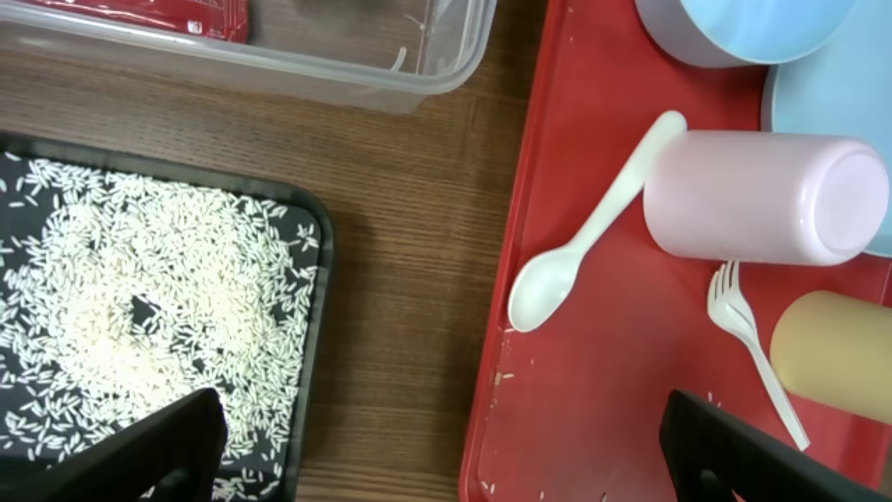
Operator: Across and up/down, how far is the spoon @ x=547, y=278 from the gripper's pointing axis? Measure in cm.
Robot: 5.9 right and 5.7 down
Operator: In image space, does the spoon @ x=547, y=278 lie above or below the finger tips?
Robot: above
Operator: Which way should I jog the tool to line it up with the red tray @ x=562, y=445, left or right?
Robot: right
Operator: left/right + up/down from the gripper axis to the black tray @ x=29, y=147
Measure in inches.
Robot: 7.8 left and 0.9 up
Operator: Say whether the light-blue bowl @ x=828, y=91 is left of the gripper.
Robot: no
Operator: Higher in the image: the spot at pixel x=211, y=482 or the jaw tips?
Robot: the jaw tips
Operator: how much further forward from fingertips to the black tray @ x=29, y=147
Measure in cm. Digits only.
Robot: 14.2
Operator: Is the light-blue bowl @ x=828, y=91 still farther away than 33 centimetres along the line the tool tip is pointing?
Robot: no
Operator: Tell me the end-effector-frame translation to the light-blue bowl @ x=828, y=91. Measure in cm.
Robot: 24.5 right, 3.9 up and 23.3 forward
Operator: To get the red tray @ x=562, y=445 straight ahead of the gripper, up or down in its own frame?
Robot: down
